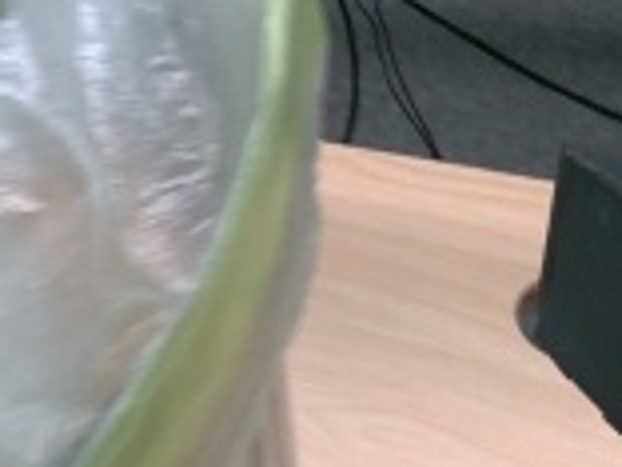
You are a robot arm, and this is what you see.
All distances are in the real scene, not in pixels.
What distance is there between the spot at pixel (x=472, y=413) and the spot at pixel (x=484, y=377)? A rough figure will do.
2 cm
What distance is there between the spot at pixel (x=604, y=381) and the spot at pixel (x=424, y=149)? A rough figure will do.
135 cm
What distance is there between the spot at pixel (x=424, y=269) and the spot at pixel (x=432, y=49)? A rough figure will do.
121 cm
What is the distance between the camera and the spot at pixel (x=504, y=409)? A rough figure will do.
40 cm
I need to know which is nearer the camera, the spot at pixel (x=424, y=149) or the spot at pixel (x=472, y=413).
the spot at pixel (x=472, y=413)
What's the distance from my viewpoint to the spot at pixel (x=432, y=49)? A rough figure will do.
160 cm
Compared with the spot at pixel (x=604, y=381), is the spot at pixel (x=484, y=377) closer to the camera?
no
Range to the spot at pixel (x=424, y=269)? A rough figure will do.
45 cm
